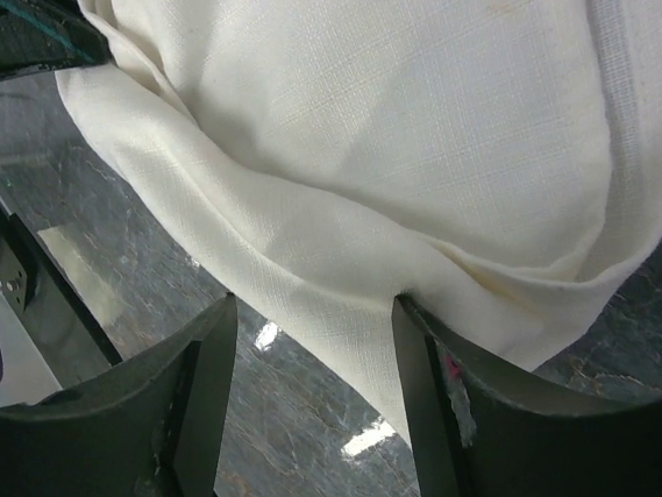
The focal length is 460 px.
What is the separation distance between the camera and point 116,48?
17.9cm

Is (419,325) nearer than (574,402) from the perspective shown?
No

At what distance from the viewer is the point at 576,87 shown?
10.8cm

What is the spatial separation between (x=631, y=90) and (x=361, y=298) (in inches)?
3.73

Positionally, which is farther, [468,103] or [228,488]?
[228,488]

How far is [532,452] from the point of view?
5.5cm

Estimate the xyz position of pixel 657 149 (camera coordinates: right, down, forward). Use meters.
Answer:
(0.073, -0.022, 0.102)

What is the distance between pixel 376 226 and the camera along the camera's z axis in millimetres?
147

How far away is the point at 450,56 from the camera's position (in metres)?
0.123

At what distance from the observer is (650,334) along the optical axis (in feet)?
0.378

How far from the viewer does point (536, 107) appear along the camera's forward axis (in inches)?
4.50

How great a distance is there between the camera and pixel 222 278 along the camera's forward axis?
0.180m

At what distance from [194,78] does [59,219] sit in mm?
198

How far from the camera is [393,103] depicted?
0.450 ft

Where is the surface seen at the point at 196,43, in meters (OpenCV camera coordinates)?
(-0.051, -0.078, 0.171)

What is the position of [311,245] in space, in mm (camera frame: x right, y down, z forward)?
(-7, -1, 157)

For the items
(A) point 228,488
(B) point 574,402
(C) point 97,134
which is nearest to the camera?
(B) point 574,402

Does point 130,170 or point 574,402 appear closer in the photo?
point 574,402

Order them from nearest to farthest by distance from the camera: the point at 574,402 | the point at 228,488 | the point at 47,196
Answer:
the point at 574,402 → the point at 228,488 → the point at 47,196

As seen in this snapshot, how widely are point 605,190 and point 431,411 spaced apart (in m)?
0.068

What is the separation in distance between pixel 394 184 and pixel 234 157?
0.071 meters

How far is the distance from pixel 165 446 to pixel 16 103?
312mm

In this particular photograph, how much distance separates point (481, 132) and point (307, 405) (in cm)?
14.3
